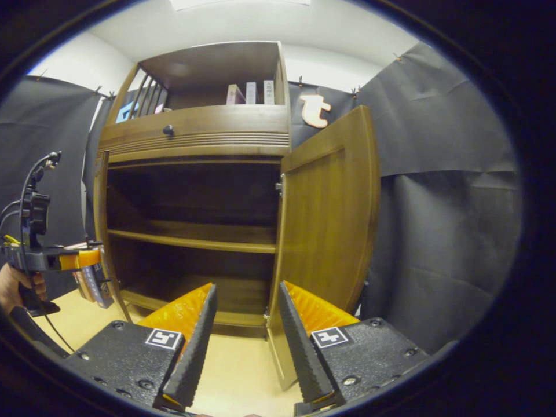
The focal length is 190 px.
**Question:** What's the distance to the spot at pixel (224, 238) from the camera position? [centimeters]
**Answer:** 47.6 cm

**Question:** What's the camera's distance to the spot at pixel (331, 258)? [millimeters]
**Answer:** 171 mm

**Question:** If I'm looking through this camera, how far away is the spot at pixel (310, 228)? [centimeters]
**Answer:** 23.3 cm

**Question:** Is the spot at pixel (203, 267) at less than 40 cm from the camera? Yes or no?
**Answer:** no

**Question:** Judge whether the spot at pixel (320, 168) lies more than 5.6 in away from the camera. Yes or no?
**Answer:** yes

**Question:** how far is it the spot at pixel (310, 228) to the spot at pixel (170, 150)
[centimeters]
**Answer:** 34.6 cm

